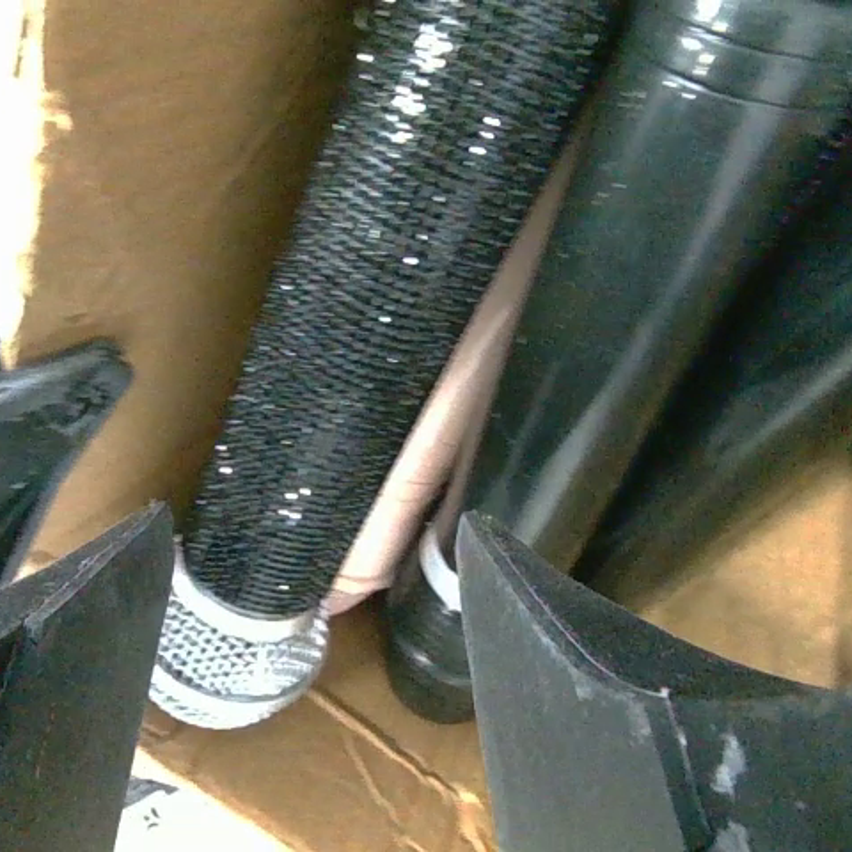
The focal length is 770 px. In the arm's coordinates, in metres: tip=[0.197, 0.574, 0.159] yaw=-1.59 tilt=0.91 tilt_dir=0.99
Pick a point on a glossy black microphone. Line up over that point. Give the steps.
Glossy black microphone: at (739, 78)
Spot straight below the gripper: (425, 465)
Offset right in the image ~ 0.053 m
Offset up in the image ~ 0.078 m
Image right, in the arm's axes = (cos(yaw), sin(yaw)) = (cos(-1.59), sin(-1.59)) = (-0.019, -1.000)
Image up, in the arm's axes = (-sin(yaw), cos(yaw)) = (1.000, -0.019)
Move = offset right * image right + offset up * image up = 0.053 * (-0.019, -1.000) + 0.078 * (1.000, -0.019) = (0.077, -0.054) m
Goal = tip + move = (0.197, 0.574) + (0.077, -0.054) = (0.274, 0.520) m
Length of the move = sqrt(0.077**2 + (-0.054)**2) = 0.094 m
Lined up before moving (within 0.02 m)? 0.094 >= 0.02, so no
